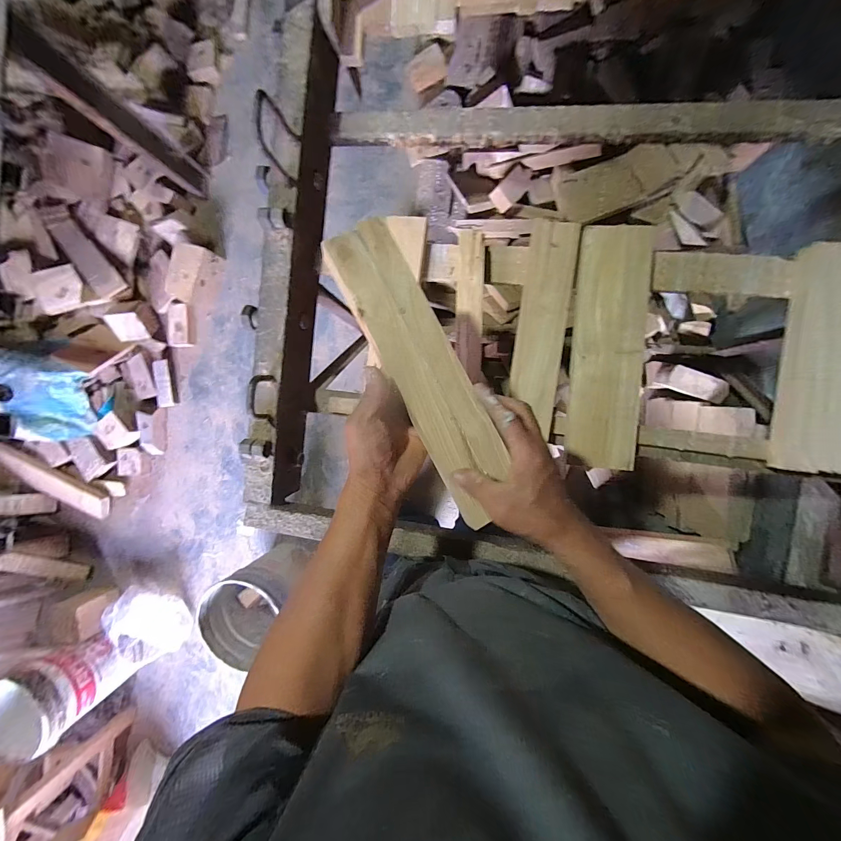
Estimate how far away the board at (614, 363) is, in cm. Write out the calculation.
Endpoints: (618, 225), (597, 467)
Actual span ≈ 38.9 cm
Span in the image = √((618 - 597)² + (467 - 225)²) = 243 px
Focal length ≈ 360 px
Distance from the camera = focal length · actual span / span in the image = 360 · 38.9 / 243 = 57.6 cm
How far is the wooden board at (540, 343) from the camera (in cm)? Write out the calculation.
Endpoints: (575, 222), (543, 433)
Actual span ≈ 35.6 cm
Span in the image = √((575 - 543)² + (433 - 222)²) = 213 px
Distance from the camera = focal length · actual span / span in the image = 360 · 35.6 / 213 = 60.2 cm
